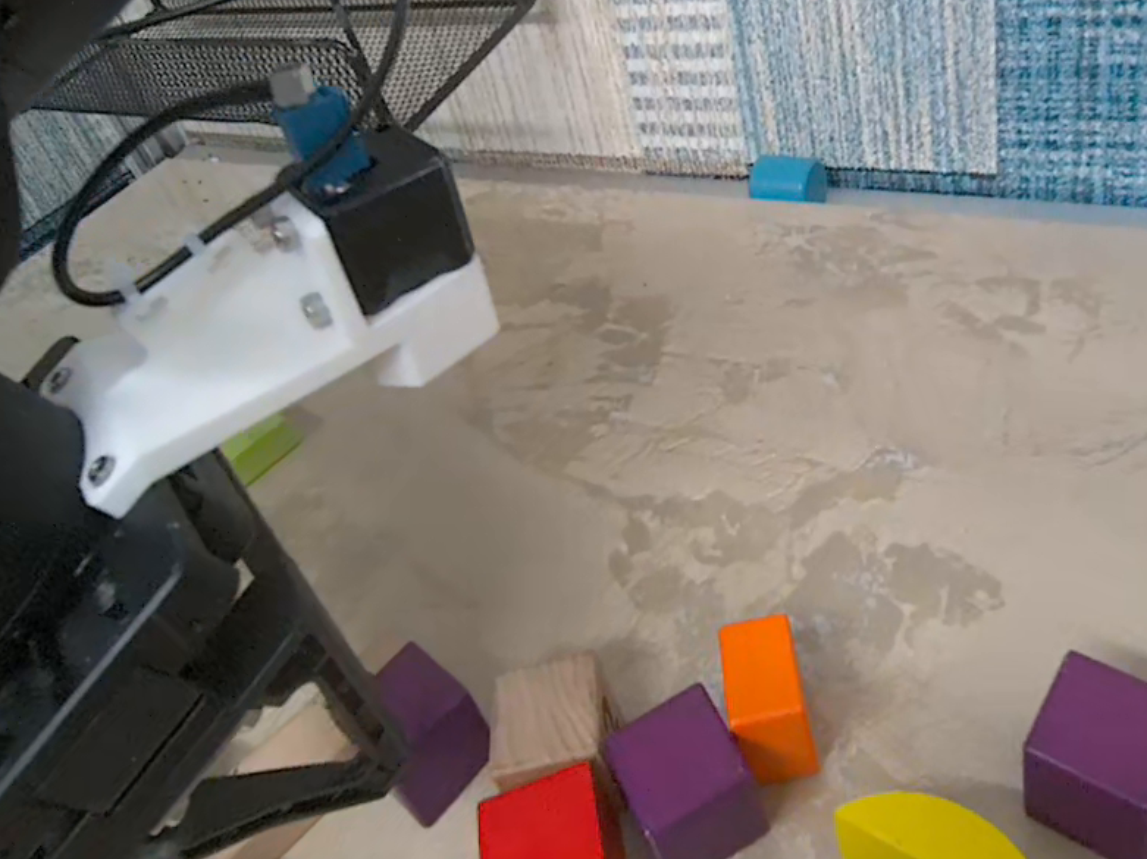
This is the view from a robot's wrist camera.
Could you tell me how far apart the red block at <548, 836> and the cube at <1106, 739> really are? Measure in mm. 134
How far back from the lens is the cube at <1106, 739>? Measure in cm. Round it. 23
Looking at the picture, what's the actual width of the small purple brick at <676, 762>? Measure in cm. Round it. 3
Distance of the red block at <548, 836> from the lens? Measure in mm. 242
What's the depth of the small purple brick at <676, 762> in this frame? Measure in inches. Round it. 10
